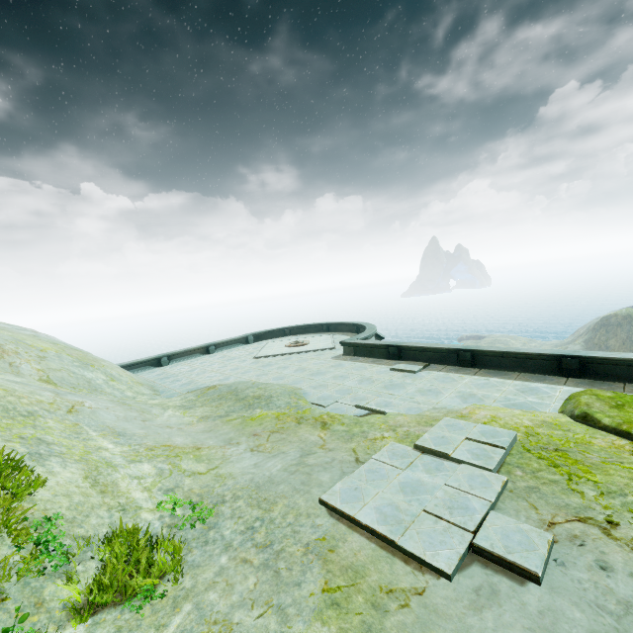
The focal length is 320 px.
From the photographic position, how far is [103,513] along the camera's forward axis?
17.5 feet

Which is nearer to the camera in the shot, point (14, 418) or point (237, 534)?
point (237, 534)

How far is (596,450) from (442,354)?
8.83 m

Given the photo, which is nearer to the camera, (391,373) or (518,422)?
(518,422)

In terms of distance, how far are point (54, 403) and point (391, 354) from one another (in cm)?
1384

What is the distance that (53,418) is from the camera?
24.9 ft

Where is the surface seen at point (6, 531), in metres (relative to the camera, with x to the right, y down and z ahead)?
(-4.17, 2.89, 4.25)

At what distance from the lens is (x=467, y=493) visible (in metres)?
5.37

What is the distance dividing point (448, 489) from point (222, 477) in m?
4.64

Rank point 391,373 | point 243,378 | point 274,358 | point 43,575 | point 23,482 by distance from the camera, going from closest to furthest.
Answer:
point 43,575
point 23,482
point 391,373
point 243,378
point 274,358

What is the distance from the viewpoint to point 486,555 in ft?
14.0

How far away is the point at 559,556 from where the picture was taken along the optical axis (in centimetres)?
420

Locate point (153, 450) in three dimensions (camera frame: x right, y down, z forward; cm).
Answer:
(-393, 323, 764)

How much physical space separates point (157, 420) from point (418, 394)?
9.05 meters

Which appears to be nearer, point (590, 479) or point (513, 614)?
point (513, 614)

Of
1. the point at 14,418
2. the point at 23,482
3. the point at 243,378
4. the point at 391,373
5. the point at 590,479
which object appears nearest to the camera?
the point at 23,482

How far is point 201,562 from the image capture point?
4.70m

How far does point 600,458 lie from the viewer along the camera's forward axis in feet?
19.6

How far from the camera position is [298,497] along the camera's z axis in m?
5.96

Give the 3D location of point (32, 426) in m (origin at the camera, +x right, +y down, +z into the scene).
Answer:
(-6.09, 2.36, 6.77)

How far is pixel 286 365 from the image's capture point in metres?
18.8

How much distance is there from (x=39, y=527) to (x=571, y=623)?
22.7ft

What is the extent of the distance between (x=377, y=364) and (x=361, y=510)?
11.5 m
